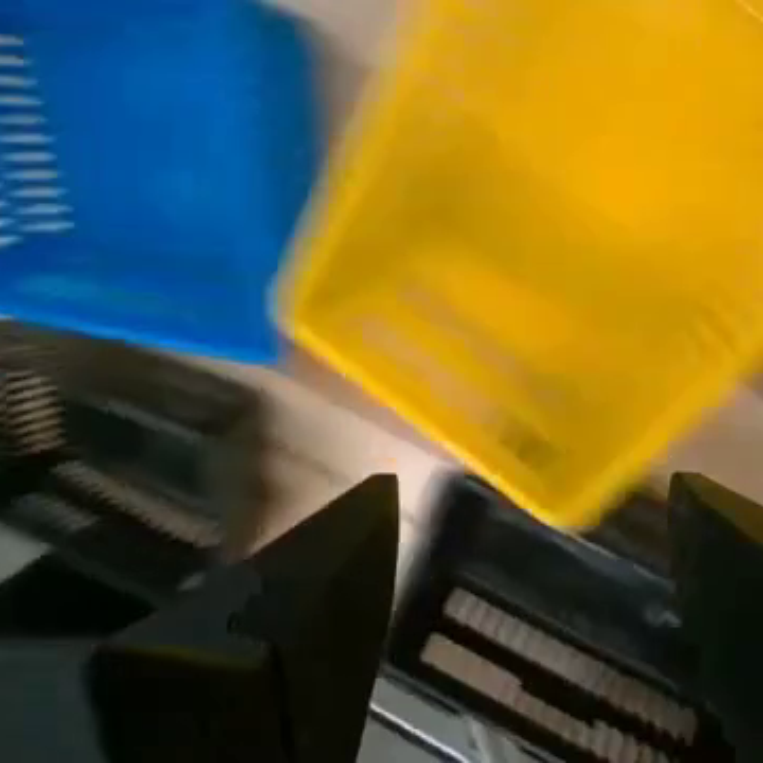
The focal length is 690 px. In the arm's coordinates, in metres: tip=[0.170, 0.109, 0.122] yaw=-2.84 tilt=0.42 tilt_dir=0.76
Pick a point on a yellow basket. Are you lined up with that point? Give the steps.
Yellow basket: pixel (630, 168)
Spot straight below the gripper: (659, 248)
Error right in the picture ≈ -0.013 m
Error up in the picture ≈ 0.023 m
Picture right, in the arm's axes = (cos(yaw), sin(yaw)) = (cos(-2.84), sin(-2.84)) = (-0.955, -0.297)
Picture up, in the arm's axes = (-sin(yaw), cos(yaw)) = (0.297, -0.955)
Move = error right · picture right + error up · picture up = -0.013 · (-0.955, -0.297) + 0.023 · (0.297, -0.955) = (0.019, -0.018) m
Goal = tip + move = (0.170, 0.109) + (0.019, -0.018) = (0.189, 0.091) m
Distance to move = √(0.019² + (-0.018)²) = 0.026 m
Lined up (within 0.02 m)? 0.026 ≥ 0.02, so no
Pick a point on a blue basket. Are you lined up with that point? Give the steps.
Blue basket: pixel (104, 128)
Spot straight below the gripper: (659, 248)
Error right in the picture ≈ -0.212 m
Error up in the picture ≈ 0.023 m
Picture right, in the arm's axes = (cos(yaw), sin(yaw)) = (cos(-2.84), sin(-2.84)) = (-0.955, -0.297)
Picture up, in the arm's axes = (-sin(yaw), cos(yaw)) = (0.297, -0.955)
Move = error right · picture right + error up · picture up = -0.212 · (-0.955, -0.297) + 0.023 · (0.297, -0.955) = (0.209, 0.041) m
Goal = tip + move = (0.170, 0.109) + (0.209, 0.041) = (0.379, 0.150) m
Distance to move = √(0.209² + 0.041²) = 0.213 m
Lined up (within 0.02 m)? 0.213 ≥ 0.02, so no
